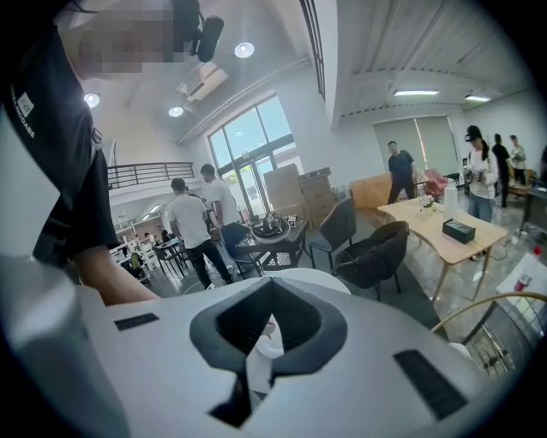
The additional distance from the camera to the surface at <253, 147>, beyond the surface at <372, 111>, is 6.5 feet.
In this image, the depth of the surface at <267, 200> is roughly 16.4 feet.
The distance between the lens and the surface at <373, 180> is 9.9 feet.
